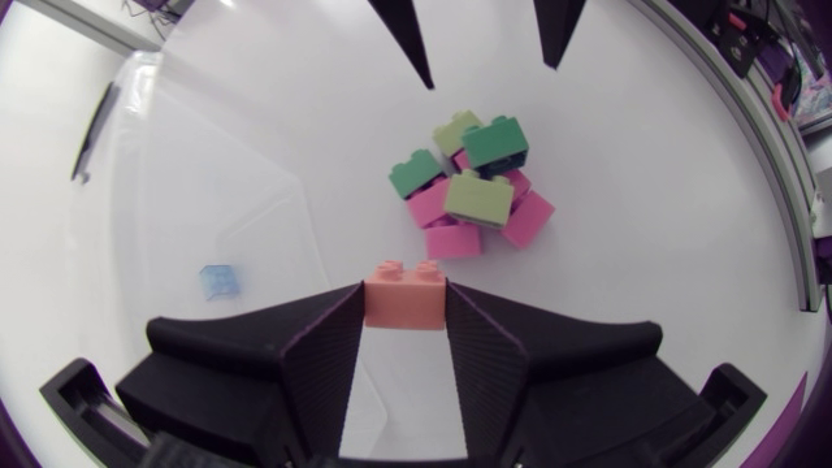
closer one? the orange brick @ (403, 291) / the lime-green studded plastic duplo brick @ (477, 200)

orange brick

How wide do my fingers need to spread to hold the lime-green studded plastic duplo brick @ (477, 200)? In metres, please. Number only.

0.022

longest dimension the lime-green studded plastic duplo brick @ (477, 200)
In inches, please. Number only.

1.2

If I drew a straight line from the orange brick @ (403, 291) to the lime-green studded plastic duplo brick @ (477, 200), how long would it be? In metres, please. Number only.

0.060

